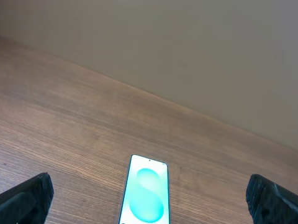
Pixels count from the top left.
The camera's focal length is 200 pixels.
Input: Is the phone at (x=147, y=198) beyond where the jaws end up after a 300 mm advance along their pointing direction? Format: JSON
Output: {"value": false}
